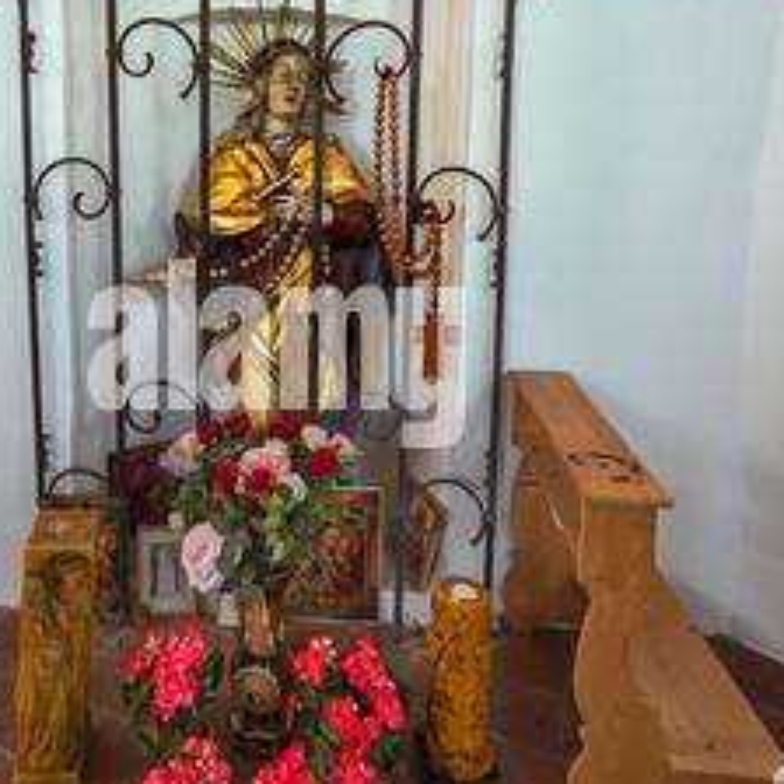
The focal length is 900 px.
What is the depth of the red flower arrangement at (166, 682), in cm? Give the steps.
Opposite edges: (163, 625), (163, 759)
Real span ≈ 19.1 cm
Span in the image = 759 − 625 = 134 px
Distance from the camera = focal length × real span / span in the image = 900 × 19.1 / 134 = 128.3 cm
